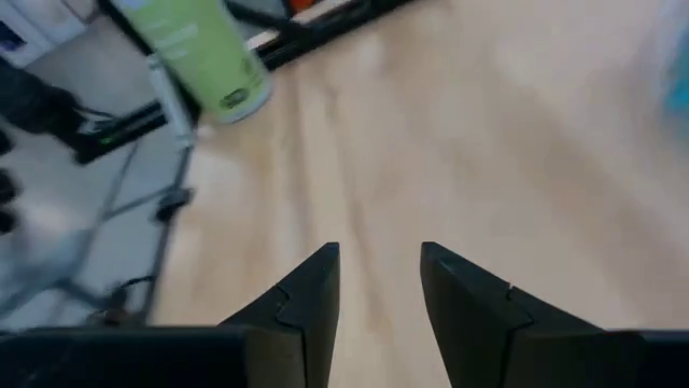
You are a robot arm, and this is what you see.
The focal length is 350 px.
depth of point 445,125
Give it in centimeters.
34.8 cm
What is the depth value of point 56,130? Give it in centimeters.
59.5 cm
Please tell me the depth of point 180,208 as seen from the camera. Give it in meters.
0.442 m
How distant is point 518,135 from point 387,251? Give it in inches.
6.1 in
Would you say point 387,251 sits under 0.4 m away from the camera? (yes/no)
Yes
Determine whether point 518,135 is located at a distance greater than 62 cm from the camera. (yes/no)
No
